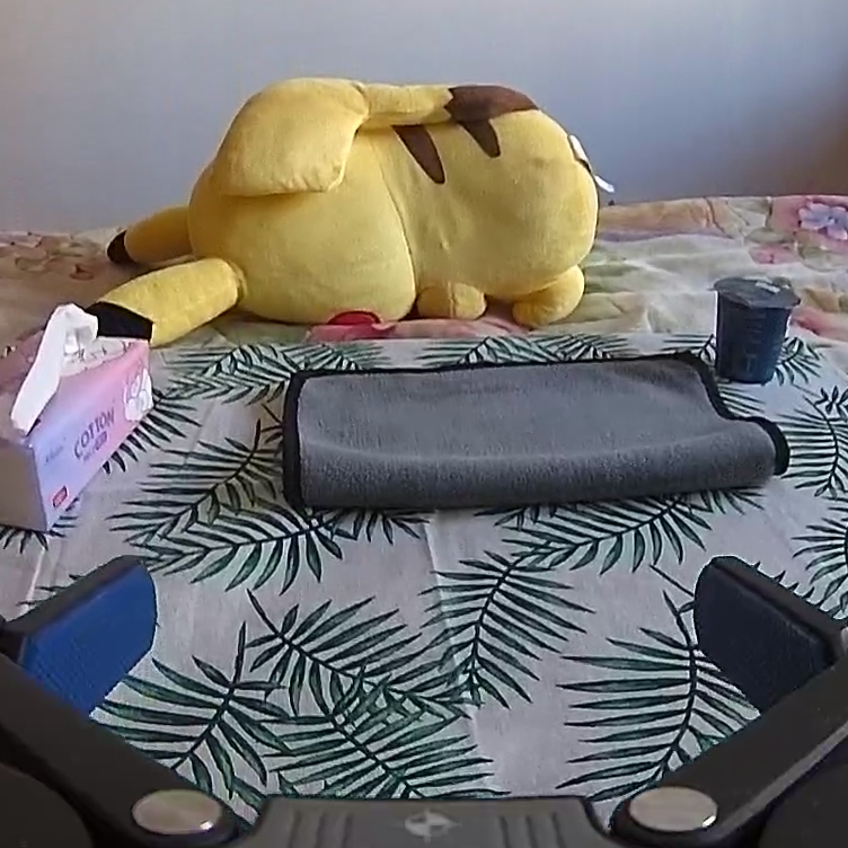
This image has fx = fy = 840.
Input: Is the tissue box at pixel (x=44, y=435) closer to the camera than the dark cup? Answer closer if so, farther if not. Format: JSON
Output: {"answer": "closer"}
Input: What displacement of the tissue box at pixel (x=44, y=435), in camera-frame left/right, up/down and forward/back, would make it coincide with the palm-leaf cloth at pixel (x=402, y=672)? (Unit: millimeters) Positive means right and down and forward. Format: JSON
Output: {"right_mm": 188, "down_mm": 91, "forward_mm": -71}
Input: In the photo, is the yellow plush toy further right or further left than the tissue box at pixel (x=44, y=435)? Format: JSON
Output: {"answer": "right"}
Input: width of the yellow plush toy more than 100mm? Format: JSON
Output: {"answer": true}
